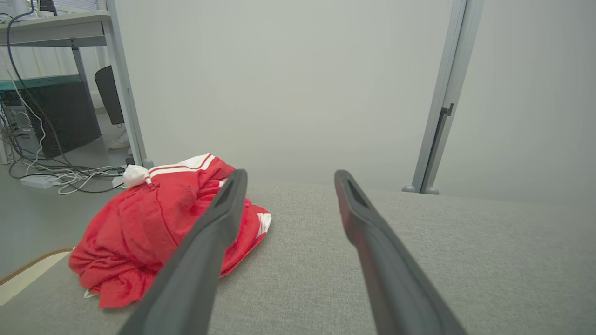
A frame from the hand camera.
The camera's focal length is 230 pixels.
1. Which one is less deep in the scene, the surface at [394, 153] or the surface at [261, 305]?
The surface at [261, 305]
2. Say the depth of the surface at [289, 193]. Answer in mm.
436mm
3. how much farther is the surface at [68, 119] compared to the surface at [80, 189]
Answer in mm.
215mm
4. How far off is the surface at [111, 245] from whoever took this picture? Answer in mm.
230mm
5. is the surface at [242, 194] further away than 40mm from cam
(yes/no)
Yes
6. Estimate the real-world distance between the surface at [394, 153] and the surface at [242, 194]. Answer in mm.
690mm
